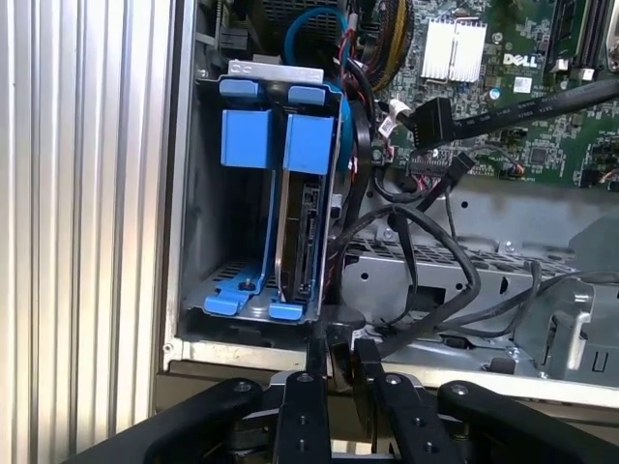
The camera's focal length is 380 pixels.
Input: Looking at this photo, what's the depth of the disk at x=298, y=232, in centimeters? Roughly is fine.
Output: 19 cm
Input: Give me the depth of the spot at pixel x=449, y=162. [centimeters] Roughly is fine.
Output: 31 cm
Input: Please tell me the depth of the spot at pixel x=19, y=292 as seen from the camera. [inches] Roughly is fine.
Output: 14 in
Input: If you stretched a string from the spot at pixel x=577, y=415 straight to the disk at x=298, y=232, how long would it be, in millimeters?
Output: 158 mm
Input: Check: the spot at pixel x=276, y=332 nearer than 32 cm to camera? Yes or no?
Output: yes
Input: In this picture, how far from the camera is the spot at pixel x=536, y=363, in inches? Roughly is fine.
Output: 8 in
